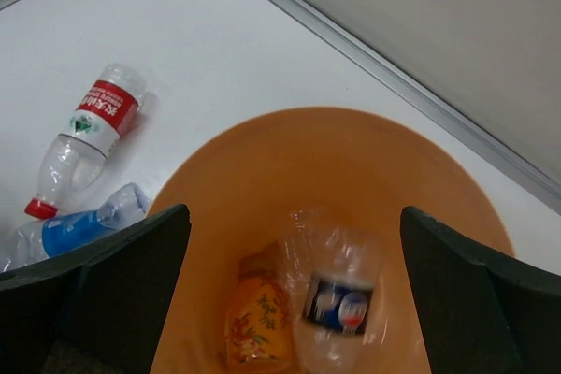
Operator: Printing this photo line by line beginning at the top, would the bottle at <73, 162> start printing later than the label at <338, 307>?
Robot: no
Operator: To slide the label at <338, 307> away from the bottle at <73, 162>, which way should I push it, left or right, from the camera's view?
Robot: right
Operator: Copying the photo's arrangement of the bottle at <73, 162> and the label at <338, 307> onto a shelf, which side would the bottle at <73, 162> occupy, right or left?
Robot: left
